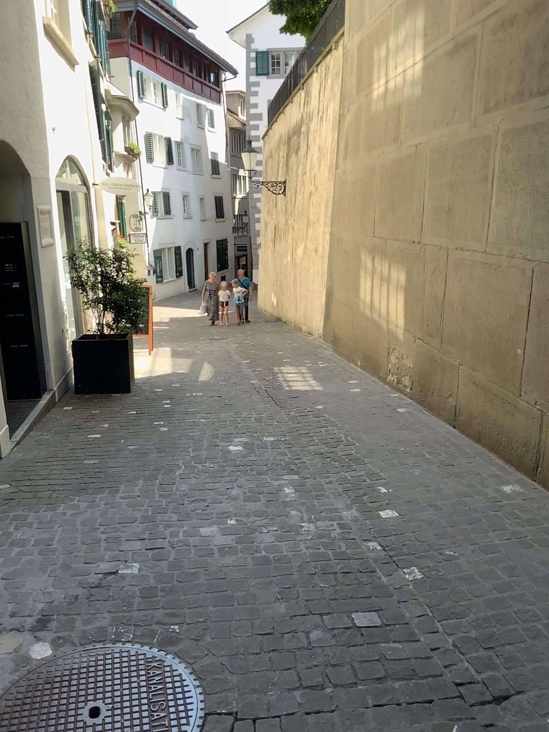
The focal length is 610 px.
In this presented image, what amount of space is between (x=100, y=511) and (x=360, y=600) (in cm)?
165

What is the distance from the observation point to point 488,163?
4.31 metres

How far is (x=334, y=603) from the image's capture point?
266cm

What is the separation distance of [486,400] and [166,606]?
2828 mm

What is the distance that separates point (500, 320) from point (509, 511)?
1.37 meters

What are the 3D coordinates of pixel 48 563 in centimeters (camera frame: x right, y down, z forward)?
(-110, 97, 296)

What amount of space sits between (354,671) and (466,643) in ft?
1.58

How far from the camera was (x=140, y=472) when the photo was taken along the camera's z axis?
13.7 feet

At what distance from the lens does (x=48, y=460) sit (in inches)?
173

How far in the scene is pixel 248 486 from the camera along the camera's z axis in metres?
3.95

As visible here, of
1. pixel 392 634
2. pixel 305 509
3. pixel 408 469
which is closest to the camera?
pixel 392 634

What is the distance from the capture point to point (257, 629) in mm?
2479

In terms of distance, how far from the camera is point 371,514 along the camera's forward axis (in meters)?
3.52

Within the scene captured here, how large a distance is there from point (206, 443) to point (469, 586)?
8.31 feet

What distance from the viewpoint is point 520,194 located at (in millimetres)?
3842

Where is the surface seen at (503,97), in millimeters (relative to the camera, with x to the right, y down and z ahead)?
(1533, -1796, 4102)

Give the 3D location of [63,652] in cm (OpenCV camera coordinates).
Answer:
(-81, 110, 233)

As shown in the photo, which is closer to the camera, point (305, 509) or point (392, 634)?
point (392, 634)

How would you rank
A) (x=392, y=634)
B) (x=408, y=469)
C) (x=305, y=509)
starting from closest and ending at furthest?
(x=392, y=634) < (x=305, y=509) < (x=408, y=469)

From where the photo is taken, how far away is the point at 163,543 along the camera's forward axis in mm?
3164

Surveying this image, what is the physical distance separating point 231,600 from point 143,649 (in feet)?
1.49
